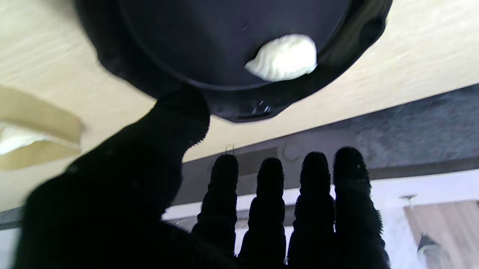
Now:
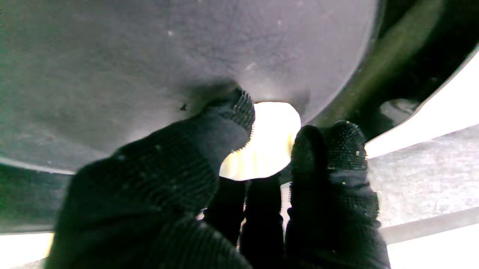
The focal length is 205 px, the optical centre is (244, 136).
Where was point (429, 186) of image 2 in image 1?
[439, 136]
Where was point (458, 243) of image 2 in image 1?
[459, 183]
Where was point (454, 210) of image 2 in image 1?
[461, 156]
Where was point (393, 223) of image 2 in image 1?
[400, 164]
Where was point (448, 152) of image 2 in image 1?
[464, 106]
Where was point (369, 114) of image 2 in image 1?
[358, 35]
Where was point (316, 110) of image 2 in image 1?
[324, 37]
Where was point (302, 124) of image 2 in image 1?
[315, 51]
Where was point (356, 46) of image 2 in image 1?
out of view
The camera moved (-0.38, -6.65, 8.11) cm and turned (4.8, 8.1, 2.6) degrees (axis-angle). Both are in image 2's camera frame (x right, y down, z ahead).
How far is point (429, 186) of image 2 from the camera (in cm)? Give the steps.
In image 1: (439, 136)
Lens distortion: small
Corrected for the turn = (439, 136) rotated by (-4.8, -8.1, -2.6) degrees = (391, 145)
Shift in y = 145 - 186 = -41 px
Pixels from centre = 145 - 136 = 9 px
Depth = (focal length * move down - pixels from centre * move ahead) / shift = (205 * (-6.65) - 9 * 8.11) / (-41) = (-1363.25 - 72.99) / (-41) = -1436.24 / (-41) = 35.0 cm
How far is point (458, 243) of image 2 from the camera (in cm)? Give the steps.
In image 1: (459, 183)
Lens distortion: too large to triangulate
Depth: about 30.0 cm
